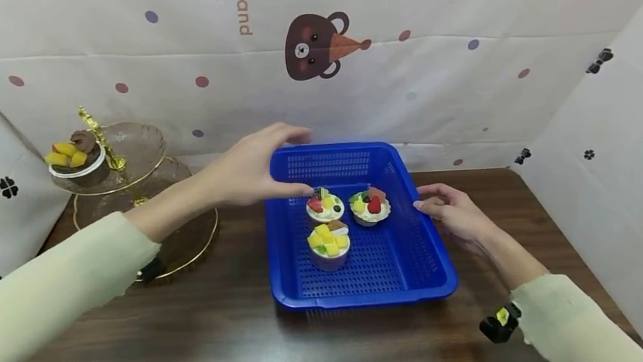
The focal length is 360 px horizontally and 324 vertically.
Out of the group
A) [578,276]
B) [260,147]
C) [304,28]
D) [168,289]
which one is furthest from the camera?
[578,276]

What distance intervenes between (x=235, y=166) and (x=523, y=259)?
1.284 feet

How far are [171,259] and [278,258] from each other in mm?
225

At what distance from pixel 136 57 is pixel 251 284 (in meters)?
0.444

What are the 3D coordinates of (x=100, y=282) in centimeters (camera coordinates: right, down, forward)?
(-20.3, 10.4, 31.9)

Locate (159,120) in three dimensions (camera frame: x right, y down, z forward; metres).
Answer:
(-0.278, -0.115, 0.585)

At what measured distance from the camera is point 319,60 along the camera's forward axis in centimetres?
52.3

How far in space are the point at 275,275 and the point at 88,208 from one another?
1.087 ft

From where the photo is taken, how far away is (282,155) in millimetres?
709

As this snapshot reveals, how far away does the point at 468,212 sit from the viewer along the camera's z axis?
1.866 feet

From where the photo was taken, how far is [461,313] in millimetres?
627

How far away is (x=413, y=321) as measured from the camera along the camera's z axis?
24.03 inches

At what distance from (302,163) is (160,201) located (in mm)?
397

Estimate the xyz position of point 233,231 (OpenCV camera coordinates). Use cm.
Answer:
(-17.3, 11.1, 69.9)

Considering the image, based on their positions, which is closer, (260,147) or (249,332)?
(260,147)

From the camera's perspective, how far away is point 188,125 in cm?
60.6

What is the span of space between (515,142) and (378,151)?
0.973 feet

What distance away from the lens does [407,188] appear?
2.182ft

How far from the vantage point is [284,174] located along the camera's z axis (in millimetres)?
735

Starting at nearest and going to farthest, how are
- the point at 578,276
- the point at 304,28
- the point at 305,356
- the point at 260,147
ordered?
the point at 260,147, the point at 304,28, the point at 305,356, the point at 578,276

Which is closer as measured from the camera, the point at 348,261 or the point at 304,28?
the point at 304,28

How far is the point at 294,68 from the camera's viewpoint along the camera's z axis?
1.723 feet

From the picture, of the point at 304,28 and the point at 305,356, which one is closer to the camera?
the point at 304,28
